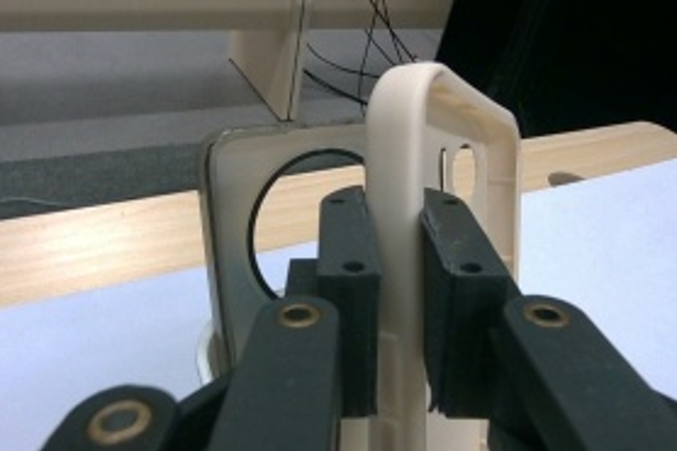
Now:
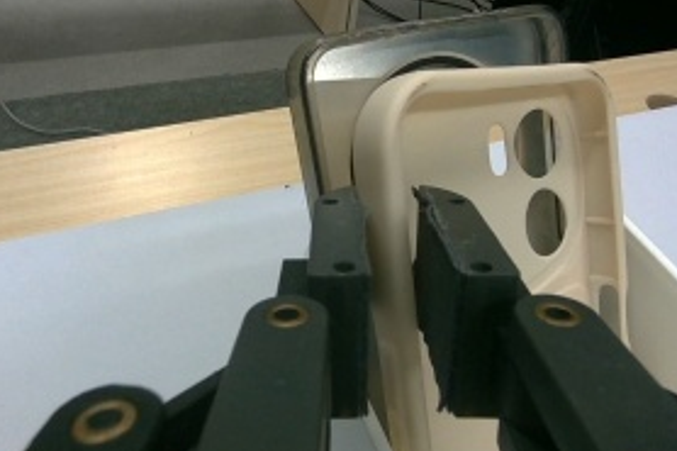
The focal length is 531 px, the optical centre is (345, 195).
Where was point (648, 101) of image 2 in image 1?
[551, 178]
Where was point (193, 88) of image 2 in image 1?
[136, 158]
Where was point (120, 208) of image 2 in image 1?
[46, 288]
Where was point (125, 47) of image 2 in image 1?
[68, 116]
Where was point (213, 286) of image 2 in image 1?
[133, 364]
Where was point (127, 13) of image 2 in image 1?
[72, 83]
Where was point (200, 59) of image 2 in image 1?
[145, 129]
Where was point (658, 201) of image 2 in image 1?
[553, 271]
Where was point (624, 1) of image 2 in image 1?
[544, 80]
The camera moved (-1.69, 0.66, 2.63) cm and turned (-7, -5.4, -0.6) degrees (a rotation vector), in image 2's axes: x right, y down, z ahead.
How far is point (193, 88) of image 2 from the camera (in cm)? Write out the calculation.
In image 1: (136, 158)
Lens distortion: small
With the camera's turn undone = (136, 158) rotated by (7, 5.4, 0.6) degrees = (190, 92)
Shift in y = 92 - 88 = 4 px, too small to triangulate
Estimated depth ≈ 150.9 cm
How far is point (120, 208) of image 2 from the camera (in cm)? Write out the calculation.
In image 1: (46, 288)
Lens distortion: small
With the camera's turn undone = (46, 288) rotated by (7, 5.4, 0.6) degrees = (112, 217)
Shift in y = 217 - 208 = 9 px, too small to triangulate
Estimated depth ≈ 29.5 cm
